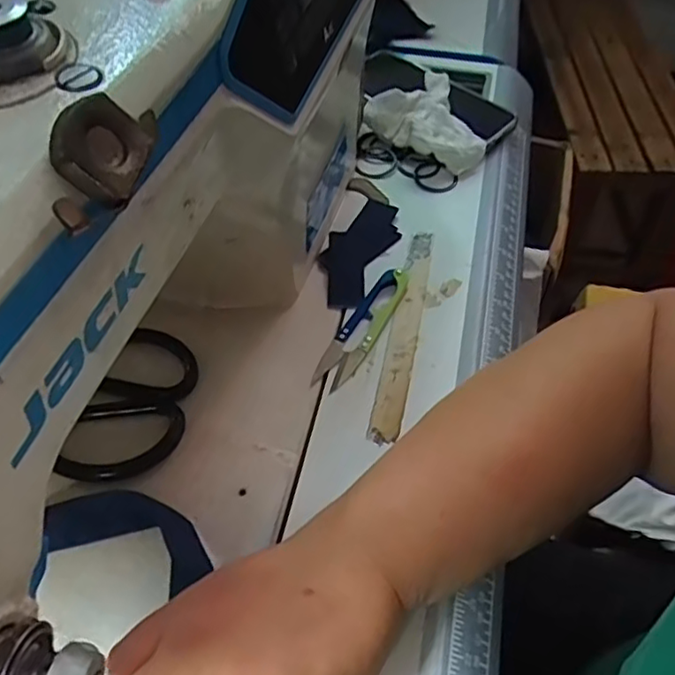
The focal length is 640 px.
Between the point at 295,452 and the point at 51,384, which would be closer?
the point at 51,384

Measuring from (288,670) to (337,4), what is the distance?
1.031 feet

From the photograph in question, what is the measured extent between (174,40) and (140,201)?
0.181ft

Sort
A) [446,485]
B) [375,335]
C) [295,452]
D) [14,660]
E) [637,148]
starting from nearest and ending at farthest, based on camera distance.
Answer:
[14,660] → [446,485] → [295,452] → [375,335] → [637,148]

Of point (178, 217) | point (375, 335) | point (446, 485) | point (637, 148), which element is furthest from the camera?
point (637, 148)

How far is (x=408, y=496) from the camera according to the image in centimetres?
28.2

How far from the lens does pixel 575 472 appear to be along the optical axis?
31.0 centimetres

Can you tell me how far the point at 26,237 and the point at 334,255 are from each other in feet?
0.996

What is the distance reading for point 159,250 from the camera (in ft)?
0.724

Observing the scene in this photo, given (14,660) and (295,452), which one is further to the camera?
(295,452)

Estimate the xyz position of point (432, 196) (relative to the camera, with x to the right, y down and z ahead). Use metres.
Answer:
(0.074, -0.109, 0.493)

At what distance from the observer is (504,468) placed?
0.295m

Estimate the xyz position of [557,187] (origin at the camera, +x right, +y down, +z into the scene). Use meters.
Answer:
(0.331, -0.226, 0.959)

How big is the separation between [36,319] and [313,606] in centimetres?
15.7

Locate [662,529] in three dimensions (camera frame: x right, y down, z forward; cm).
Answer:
(28.1, 16.6, 55.1)

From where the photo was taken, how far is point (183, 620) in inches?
9.69

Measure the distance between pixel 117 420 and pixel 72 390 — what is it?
0.185 metres

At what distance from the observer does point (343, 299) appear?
0.428 metres

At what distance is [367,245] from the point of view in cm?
45.7

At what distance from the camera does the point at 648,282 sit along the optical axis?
52.87 inches

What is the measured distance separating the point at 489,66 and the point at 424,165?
0.558ft

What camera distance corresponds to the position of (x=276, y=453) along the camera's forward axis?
14.16 inches

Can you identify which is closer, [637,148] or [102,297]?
[102,297]
